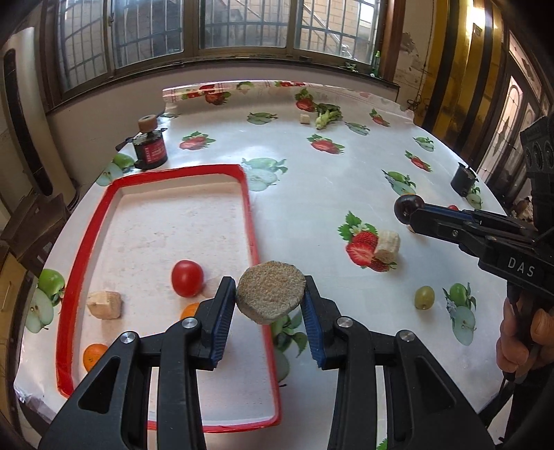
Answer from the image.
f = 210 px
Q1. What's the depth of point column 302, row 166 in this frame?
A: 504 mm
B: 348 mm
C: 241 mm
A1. B

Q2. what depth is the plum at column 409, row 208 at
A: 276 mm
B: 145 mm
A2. B

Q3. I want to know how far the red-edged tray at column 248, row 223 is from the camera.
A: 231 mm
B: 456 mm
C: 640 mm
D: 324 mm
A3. A

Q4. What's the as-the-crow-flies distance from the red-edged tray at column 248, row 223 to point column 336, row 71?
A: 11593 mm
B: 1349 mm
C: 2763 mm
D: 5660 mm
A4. B

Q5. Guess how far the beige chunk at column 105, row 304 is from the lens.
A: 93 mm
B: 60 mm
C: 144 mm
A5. C

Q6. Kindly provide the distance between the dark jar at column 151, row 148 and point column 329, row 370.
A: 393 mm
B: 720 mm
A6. A

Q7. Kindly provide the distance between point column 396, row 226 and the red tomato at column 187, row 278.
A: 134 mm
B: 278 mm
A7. B

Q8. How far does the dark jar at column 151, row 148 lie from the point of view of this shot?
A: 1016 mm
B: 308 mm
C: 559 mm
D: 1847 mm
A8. B

